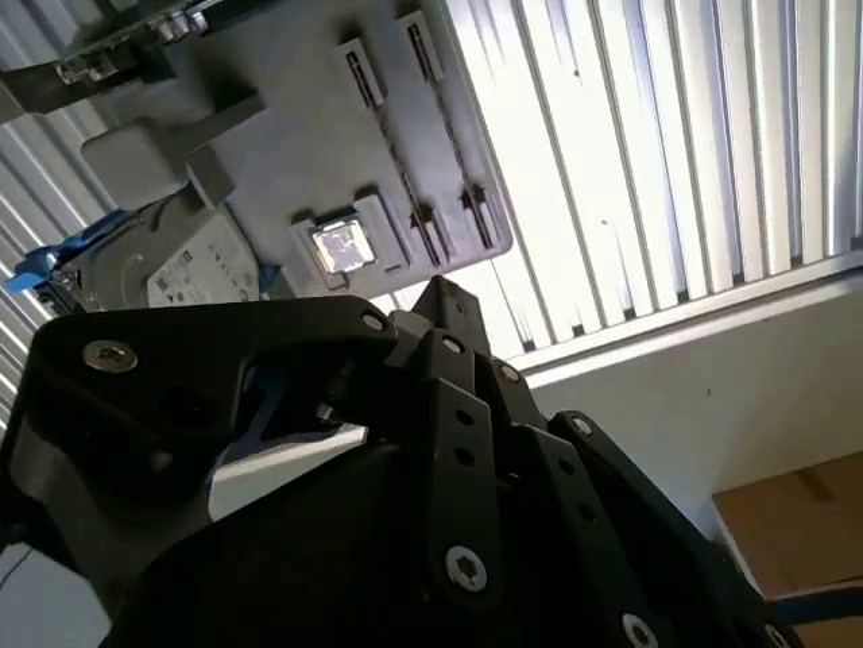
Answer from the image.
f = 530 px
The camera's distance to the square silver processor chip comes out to 35.5 cm.
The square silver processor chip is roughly 3.5 cm across.
